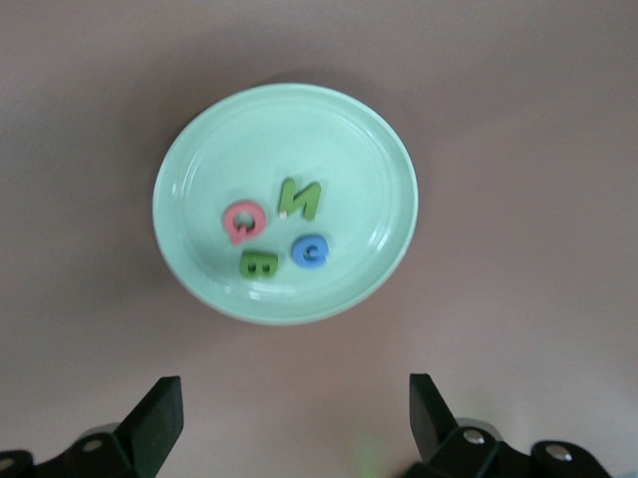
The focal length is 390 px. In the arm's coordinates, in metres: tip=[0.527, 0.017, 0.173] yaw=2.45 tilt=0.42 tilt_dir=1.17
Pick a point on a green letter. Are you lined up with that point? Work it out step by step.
Green letter: pixel (291, 201)
Spot straight below the gripper: (278, 212)
Gap right in the image ≈ 0.010 m
Gap up in the image ≈ 0.008 m
Image right, in the arm's axes = (cos(yaw), sin(yaw)) = (cos(2.45), sin(2.45)) = (-0.770, 0.638)
Image up, in the arm's axes = (-sin(yaw), cos(yaw)) = (-0.638, -0.770)
Move = gap right × image right + gap up × image up = 0.010 × (-0.770, 0.638) + 0.008 × (-0.638, -0.770) = (-0.013, 0.000) m
New position = tip + move = (0.527, 0.017) + (-0.013, 0.000) = (0.514, 0.017) m
Length of the move = √((-0.013)² + 0.000²) = 0.013 m
Lined up (within 0.02 m)? 0.013 < 0.02, so yes
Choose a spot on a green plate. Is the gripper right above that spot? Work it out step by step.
Green plate: pixel (306, 134)
Spot straight below the gripper: (278, 212)
Gap right in the image ≈ 0.023 m
Gap up in the image ≈ 0.060 m
Image right, in the arm's axes = (cos(yaw), sin(yaw)) = (cos(2.45), sin(2.45)) = (-0.770, 0.638)
Image up, in the arm's axes = (-sin(yaw), cos(yaw)) = (-0.638, -0.770)
Move = gap right × image right + gap up × image up = 0.023 × (-0.770, 0.638) + 0.060 × (-0.638, -0.770) = (-0.056, -0.032) m
New position = tip + move = (0.527, 0.017) + (-0.056, -0.032) = (0.471, -0.015) m
Length of the move = √((-0.056)² + (-0.032)²) = 0.064 m
Lined up (within 0.02 m)? 0.064 ≥ 0.02, so no
